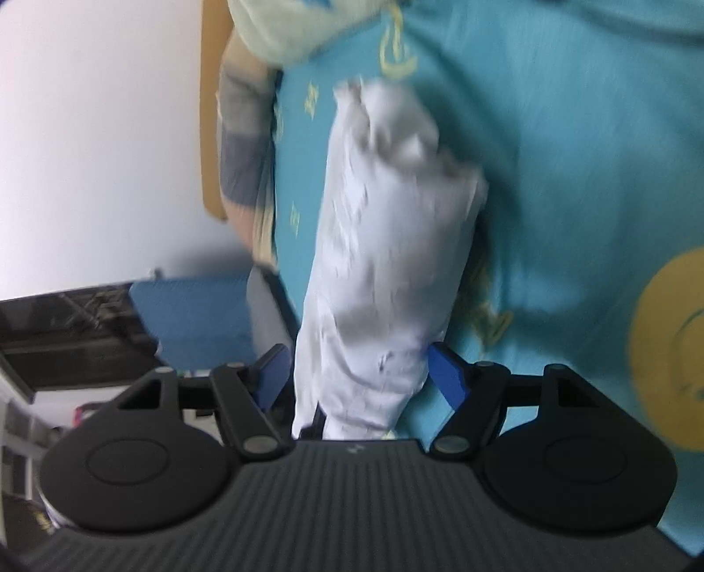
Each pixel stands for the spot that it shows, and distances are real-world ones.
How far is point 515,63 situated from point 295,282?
1.872ft

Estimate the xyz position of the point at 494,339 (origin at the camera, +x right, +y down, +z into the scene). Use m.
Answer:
(0.080, 0.038, 0.173)

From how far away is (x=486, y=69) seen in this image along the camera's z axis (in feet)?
0.466

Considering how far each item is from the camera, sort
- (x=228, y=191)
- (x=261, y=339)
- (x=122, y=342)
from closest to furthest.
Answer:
(x=228, y=191)
(x=261, y=339)
(x=122, y=342)

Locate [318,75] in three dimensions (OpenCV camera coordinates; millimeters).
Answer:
(-49, -257, 365)

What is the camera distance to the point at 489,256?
0.169 meters

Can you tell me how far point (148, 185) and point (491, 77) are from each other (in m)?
1.242

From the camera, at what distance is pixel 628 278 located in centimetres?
9.5

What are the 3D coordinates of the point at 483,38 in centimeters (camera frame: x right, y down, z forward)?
(7.1, -13.3, 13.7)

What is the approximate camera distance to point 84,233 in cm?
99.8

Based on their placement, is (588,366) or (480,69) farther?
(480,69)

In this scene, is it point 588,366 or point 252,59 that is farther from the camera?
point 252,59

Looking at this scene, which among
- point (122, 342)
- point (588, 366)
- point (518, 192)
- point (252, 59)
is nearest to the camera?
point (588, 366)

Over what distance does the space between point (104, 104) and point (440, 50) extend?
1145 millimetres

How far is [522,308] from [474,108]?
112 millimetres

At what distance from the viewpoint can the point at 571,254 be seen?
11.9 cm

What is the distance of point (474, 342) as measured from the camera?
187mm

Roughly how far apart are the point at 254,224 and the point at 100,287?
1165 mm

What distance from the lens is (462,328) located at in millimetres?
197

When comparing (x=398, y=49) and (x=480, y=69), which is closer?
(x=480, y=69)

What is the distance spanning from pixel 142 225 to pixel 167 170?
0.273 meters

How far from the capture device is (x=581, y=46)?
8.7 cm

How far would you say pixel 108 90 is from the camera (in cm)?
70.7
